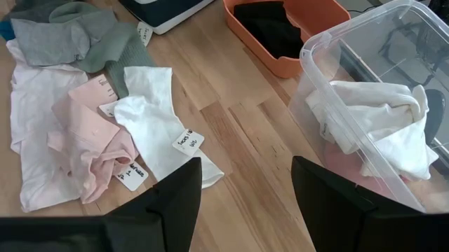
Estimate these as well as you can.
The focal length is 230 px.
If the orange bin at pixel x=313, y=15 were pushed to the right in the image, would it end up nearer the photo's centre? No.
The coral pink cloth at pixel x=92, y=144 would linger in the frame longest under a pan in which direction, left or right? Left.
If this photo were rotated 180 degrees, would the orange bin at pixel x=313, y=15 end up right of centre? No.
